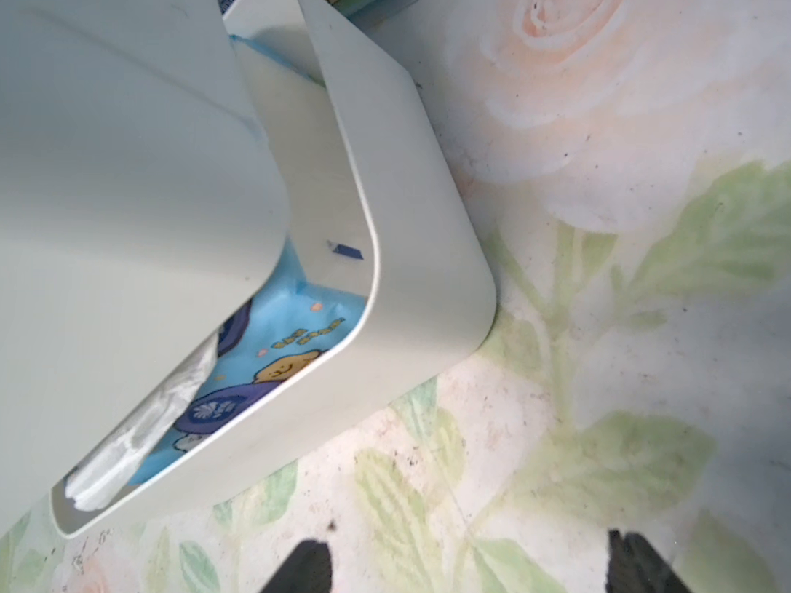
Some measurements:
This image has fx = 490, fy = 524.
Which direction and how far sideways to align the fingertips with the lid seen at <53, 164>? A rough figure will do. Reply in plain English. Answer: 6 cm left, approximately.
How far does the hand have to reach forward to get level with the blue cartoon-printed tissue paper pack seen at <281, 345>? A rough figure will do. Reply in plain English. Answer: 5 cm along the approach axis.
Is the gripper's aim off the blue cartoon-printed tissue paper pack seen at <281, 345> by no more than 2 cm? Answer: No
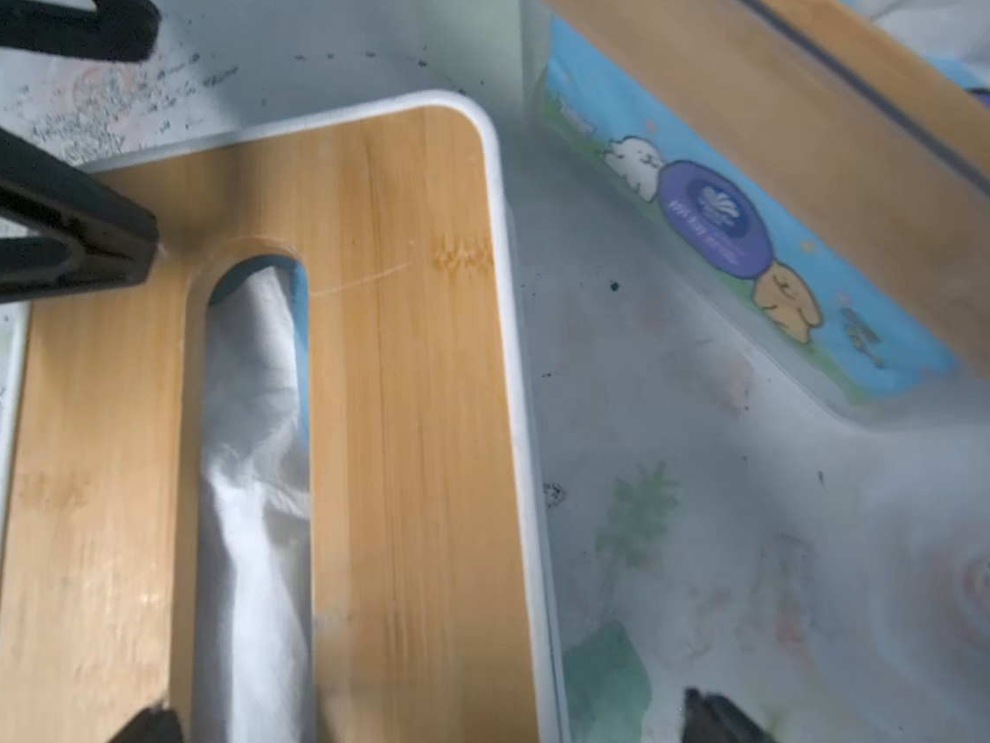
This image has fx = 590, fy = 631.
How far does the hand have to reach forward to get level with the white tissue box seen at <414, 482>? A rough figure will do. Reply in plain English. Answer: 3 cm along the approach axis.
